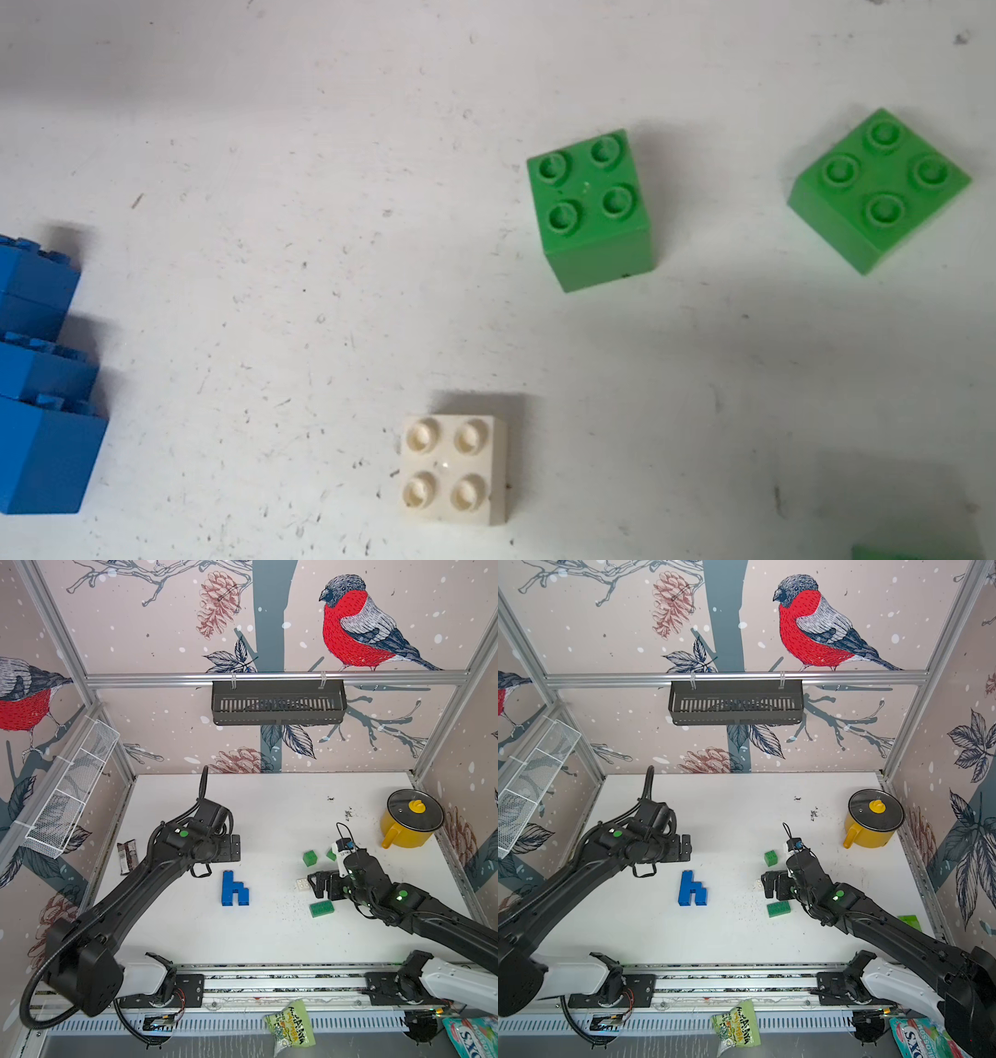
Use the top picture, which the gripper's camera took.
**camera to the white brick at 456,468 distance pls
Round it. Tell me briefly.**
The range from the camera to the white brick at 456,468 is 20 cm.

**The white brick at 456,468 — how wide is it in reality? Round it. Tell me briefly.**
The real width of the white brick at 456,468 is roughly 3 cm.

